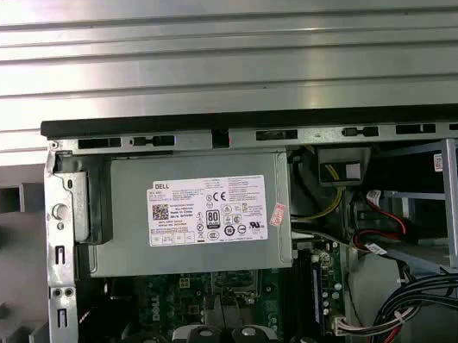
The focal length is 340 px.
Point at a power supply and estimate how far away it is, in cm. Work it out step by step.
Pixel: (193, 223)
Opposite edges: (111, 217), (288, 207)
Span in the image = sqrt((288 - 111)**2 + (217 - 207)**2) = 177 px
Actual span ~ 11.6 cm
Depth = focal length * actual span / span in the image = 340 * 11.6 / 177 = 22.3 cm
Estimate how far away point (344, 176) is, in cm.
23.4
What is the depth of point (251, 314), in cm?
36.1
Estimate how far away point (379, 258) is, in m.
0.377
